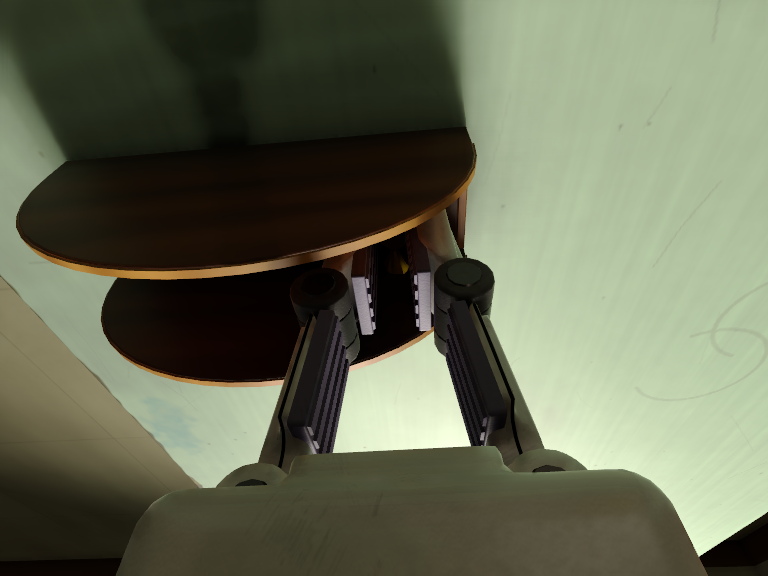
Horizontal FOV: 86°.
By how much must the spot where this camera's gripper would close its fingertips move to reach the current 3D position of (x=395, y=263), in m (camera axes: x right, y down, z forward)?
(0.002, 0.006, 0.013)

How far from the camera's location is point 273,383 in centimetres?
12.4

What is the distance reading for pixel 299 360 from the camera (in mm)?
88

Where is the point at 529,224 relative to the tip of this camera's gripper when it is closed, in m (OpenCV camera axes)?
(0.055, -0.010, 0.027)

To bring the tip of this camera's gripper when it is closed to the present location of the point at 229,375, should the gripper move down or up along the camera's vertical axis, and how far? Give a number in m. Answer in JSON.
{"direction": "down", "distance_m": 0.041}

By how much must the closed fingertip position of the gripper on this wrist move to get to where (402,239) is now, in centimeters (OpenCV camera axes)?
(0.4, -0.1, 0.5)

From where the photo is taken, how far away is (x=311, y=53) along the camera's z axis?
12.1 cm

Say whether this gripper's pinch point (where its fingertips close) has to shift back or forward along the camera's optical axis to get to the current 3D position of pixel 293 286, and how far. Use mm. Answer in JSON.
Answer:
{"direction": "back", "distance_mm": 32}

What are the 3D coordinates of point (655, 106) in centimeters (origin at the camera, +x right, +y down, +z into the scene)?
(8.7, -5.8, 13.2)

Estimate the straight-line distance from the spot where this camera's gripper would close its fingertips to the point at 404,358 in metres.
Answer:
0.101

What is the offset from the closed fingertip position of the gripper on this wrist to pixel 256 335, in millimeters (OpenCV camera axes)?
(-44, 31, 0)

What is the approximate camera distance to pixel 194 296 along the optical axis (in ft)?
0.500

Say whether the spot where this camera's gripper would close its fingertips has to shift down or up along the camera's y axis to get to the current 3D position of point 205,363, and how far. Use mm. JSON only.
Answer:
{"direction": "down", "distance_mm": 39}

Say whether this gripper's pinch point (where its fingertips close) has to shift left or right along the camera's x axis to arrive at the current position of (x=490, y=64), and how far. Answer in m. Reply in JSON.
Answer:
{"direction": "right", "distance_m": 0.029}

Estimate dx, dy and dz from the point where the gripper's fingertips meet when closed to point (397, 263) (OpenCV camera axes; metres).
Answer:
(0.002, 0.006, 0.013)

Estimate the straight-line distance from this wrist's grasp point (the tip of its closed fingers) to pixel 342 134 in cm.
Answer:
4.0

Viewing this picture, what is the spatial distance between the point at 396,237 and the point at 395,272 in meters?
0.016

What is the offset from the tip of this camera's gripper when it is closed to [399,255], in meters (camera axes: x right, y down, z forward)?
(0.003, 0.003, 0.013)
